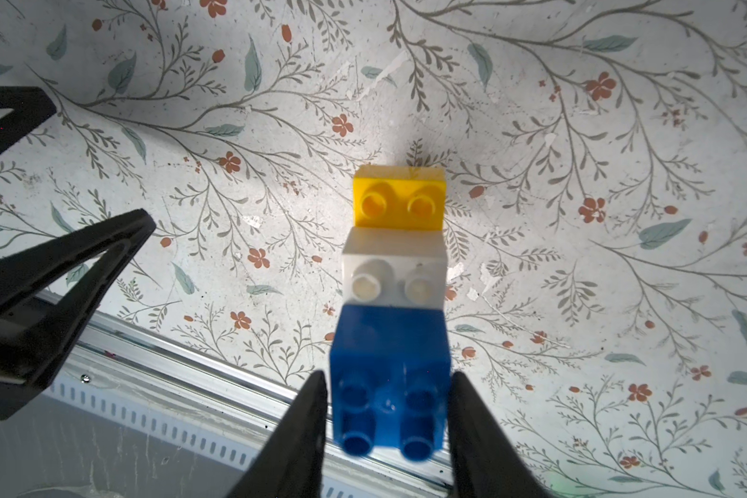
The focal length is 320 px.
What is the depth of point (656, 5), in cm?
18.0
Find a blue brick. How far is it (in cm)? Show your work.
Location: (383, 401)
Edges: (331, 379), (449, 386)
Apparent size = sqrt((449 - 331)^2 + (386 - 379)^2) = 118 px
Physical size: about 3.2 cm
Depth = focal length * physical size / apparent size = 320 * 3.2 / 118 = 8.7 cm
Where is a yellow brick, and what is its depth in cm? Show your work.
Location: (399, 194)
Edges: (353, 195), (444, 199)
Apparent size = sqrt((444 - 353)^2 + (199 - 195)^2) = 91 px
Physical size: about 3.4 cm
Depth = focal length * physical size / apparent size = 320 * 3.4 / 91 = 12.0 cm
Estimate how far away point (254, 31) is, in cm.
20.4
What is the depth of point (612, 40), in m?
0.188
